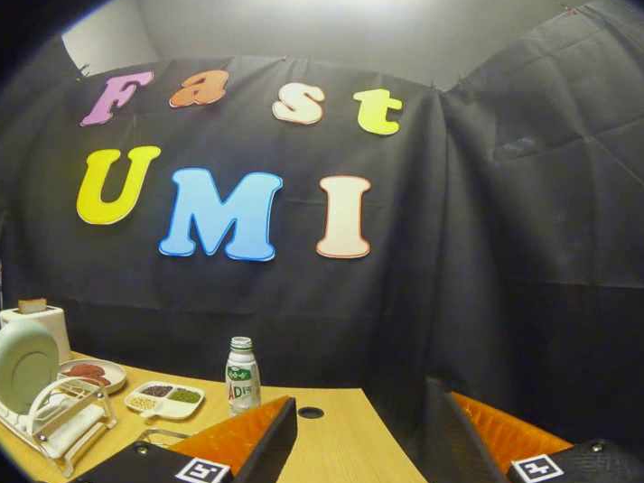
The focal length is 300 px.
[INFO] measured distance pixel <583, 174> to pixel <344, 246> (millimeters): 701
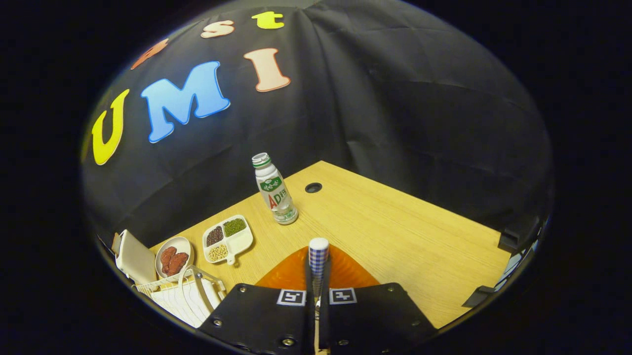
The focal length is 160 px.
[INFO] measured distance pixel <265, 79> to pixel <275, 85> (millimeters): 59
